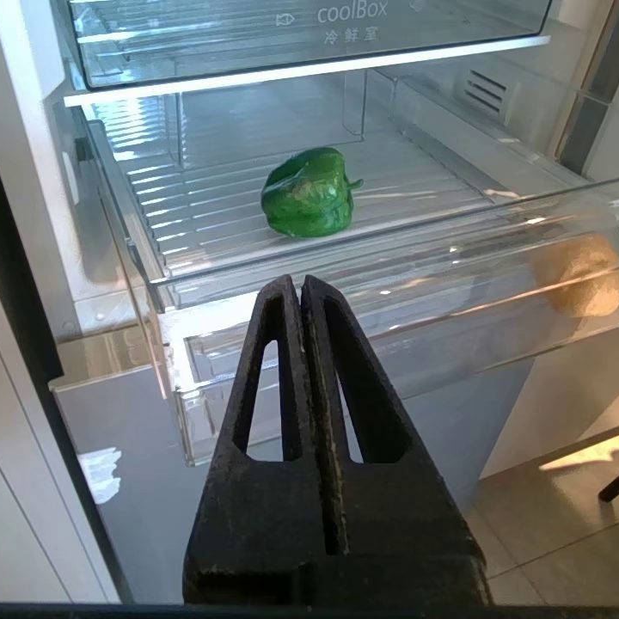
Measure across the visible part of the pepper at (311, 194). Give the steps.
Actual size ≈ 8.2 cm
Edges: (265, 213), (348, 180)
Size in the image = sqrt((348 - 265)^2 + (213 - 180)^2) = 89 px
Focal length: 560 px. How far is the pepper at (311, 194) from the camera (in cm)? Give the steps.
Depth = focal length * actual size / size in the image = 560 * 8.2 / 89 = 51.6 cm
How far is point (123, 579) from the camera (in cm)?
74.2
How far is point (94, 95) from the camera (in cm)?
44.4
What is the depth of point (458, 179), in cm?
65.6
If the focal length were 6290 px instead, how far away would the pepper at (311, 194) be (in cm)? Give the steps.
Depth = focal length * actual size / size in the image = 6290 * 8.2 / 89 = 579.5 cm
